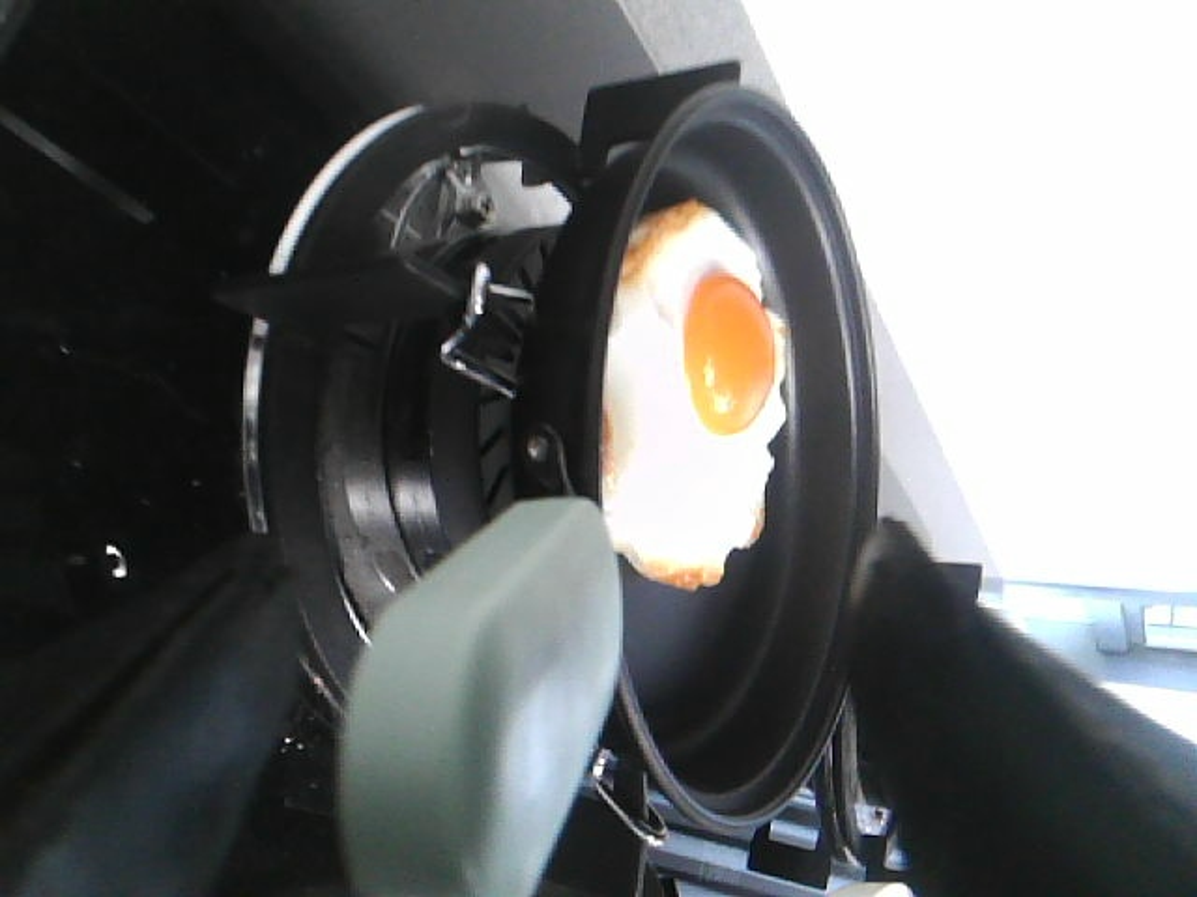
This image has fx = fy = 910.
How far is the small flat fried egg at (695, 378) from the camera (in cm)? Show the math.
True size: about 9.7 cm
Edges: (690, 589), (700, 202)
Size in the image = sqrt((700 - 690)^2 + (589 - 202)^2) = 387 px
Distance = focal length * true size / size in the image = 910 * 9.7 / 387 = 22.8 cm
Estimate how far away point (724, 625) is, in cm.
25.8
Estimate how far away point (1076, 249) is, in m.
0.56
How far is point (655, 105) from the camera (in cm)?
26.4
